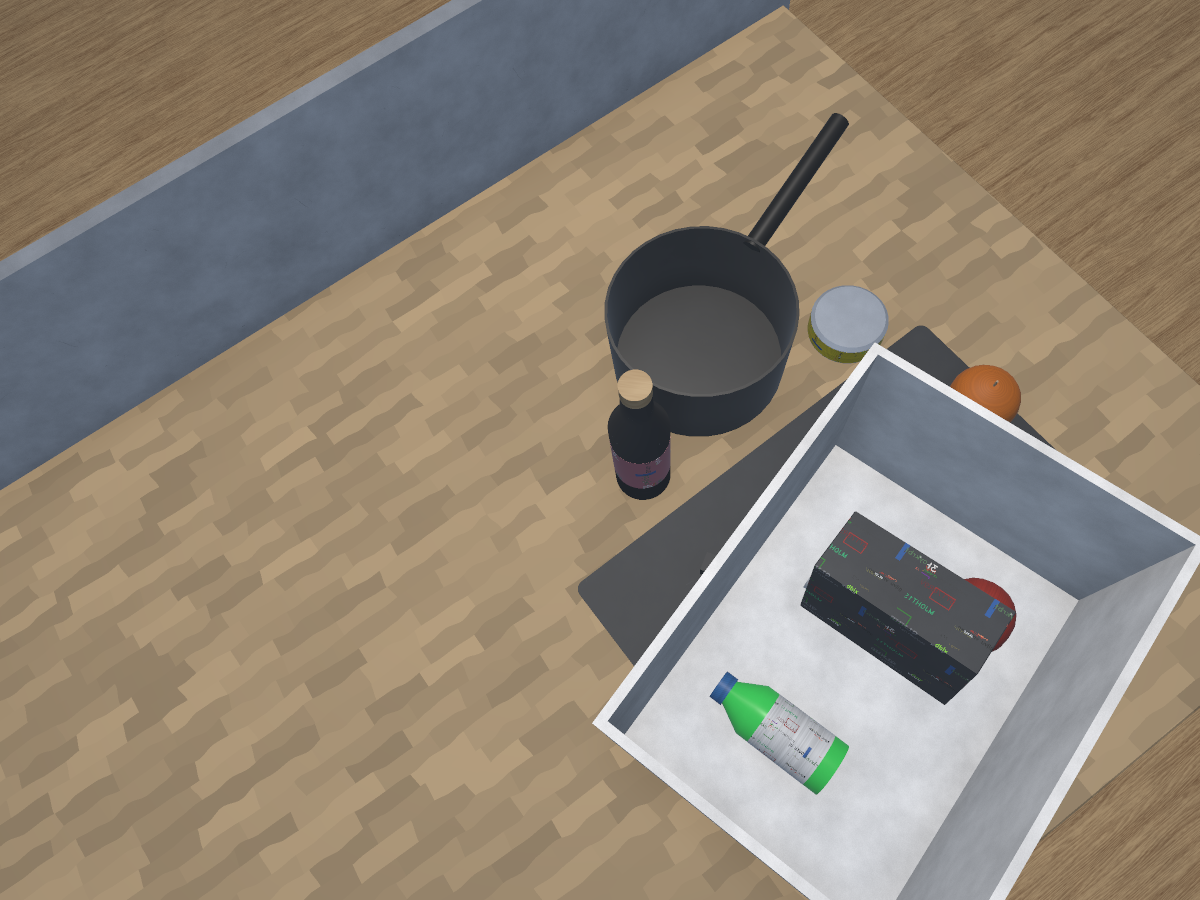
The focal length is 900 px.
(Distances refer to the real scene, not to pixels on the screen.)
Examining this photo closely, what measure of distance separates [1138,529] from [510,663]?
0.59 m

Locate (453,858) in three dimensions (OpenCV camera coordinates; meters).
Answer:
(-0.141, 0.392, 0.865)

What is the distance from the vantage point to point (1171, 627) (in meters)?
0.89

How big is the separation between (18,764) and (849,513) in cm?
90.1

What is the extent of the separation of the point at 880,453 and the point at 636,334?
30.7 cm

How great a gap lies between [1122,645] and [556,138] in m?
0.84

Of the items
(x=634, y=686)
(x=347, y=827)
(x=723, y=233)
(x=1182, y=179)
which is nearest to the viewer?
(x=634, y=686)

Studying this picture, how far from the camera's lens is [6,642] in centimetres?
97.6

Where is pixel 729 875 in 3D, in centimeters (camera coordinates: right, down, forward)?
(12.1, 39.8, 84.2)

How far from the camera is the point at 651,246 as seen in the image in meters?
0.97

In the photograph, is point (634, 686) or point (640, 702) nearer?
point (634, 686)

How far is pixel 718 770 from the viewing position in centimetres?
87.1

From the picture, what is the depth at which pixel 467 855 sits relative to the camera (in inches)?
34.06

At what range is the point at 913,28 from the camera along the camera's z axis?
2099mm

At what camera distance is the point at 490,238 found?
1114mm

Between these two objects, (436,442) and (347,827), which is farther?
(436,442)

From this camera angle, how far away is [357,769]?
0.90 meters
